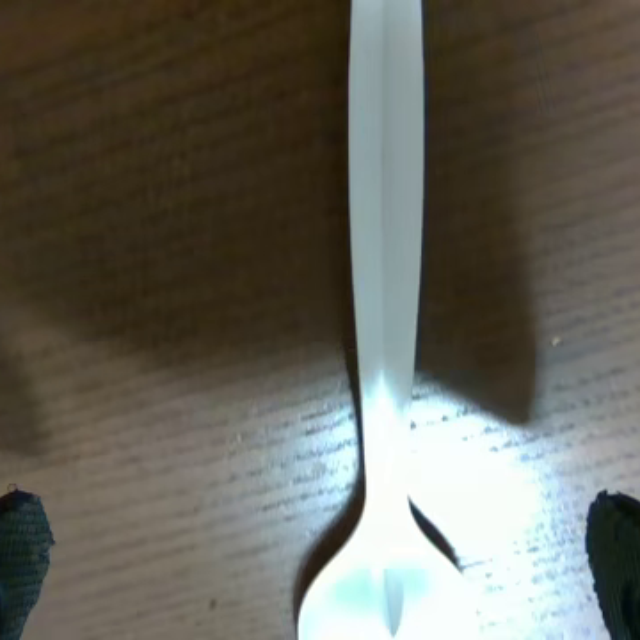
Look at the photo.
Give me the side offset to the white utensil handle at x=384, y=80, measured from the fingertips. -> Approximately 1.2 cm to the right.
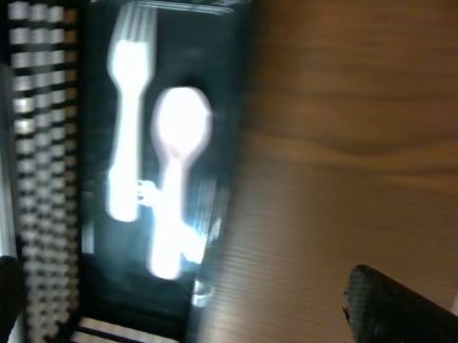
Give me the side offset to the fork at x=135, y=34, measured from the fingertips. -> Approximately 3.3 cm to the left.
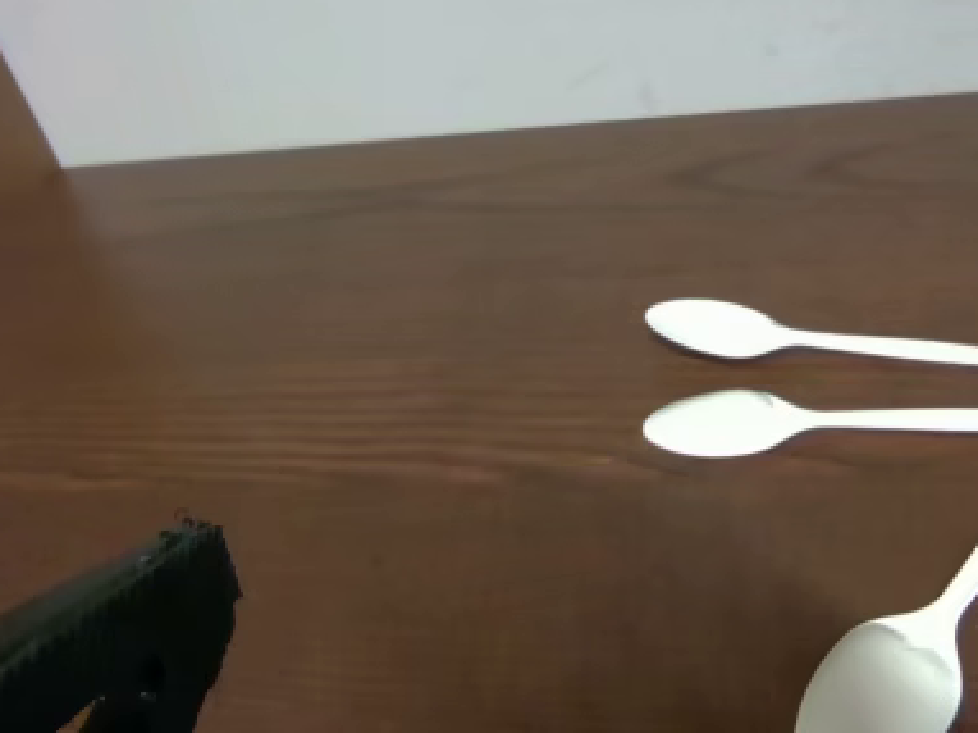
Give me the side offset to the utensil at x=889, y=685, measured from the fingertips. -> Approximately 8.1 cm to the right.
